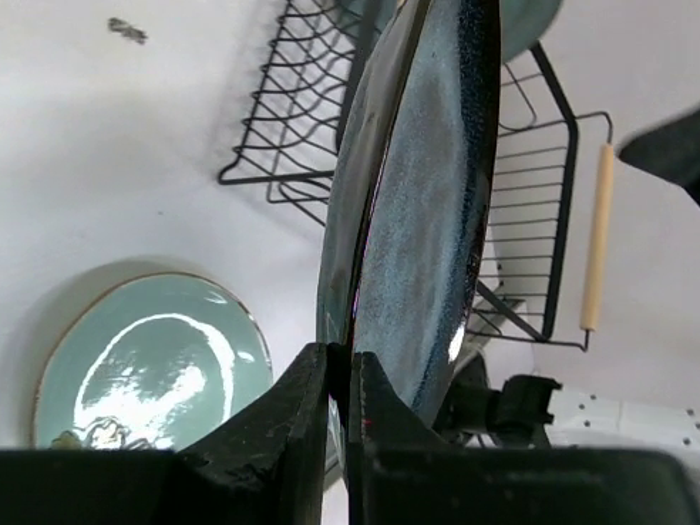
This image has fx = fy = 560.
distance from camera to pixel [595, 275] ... 65.9 cm
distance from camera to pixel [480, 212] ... 24.1 cm
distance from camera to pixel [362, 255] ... 12.3 cm
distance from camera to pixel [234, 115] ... 48.6 cm
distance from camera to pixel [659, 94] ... 76.9 cm
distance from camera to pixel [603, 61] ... 80.5 cm
